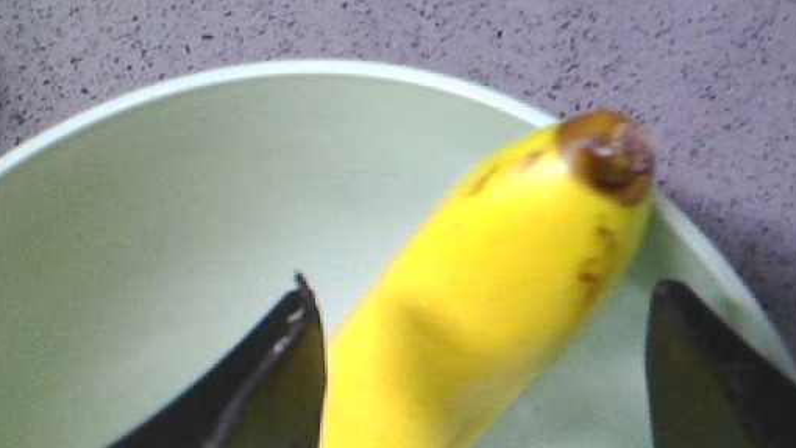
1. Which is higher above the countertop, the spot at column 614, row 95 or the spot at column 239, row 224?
The spot at column 239, row 224
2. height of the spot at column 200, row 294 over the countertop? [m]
0.038 meters
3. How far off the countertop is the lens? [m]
0.237 meters
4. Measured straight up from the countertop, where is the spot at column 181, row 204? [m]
0.062 meters
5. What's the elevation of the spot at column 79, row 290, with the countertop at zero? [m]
0.056 meters
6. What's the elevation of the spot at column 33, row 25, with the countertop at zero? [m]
0.000 meters
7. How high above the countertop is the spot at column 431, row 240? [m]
0.097 meters
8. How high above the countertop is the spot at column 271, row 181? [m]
0.064 meters
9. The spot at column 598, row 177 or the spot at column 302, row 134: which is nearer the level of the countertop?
The spot at column 302, row 134
